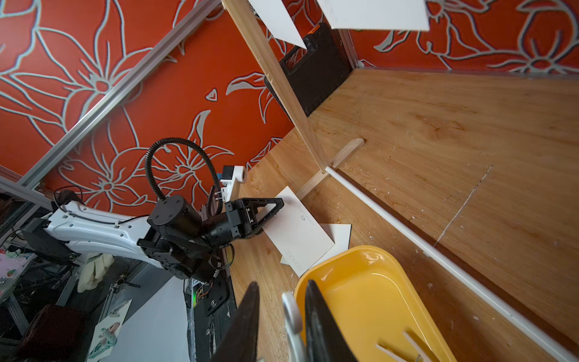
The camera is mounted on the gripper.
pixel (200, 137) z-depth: 700 mm
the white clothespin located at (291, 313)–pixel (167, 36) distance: 697 mm
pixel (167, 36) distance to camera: 547 mm
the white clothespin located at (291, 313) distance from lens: 68 mm
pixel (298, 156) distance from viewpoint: 645 mm
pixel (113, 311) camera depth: 709 mm
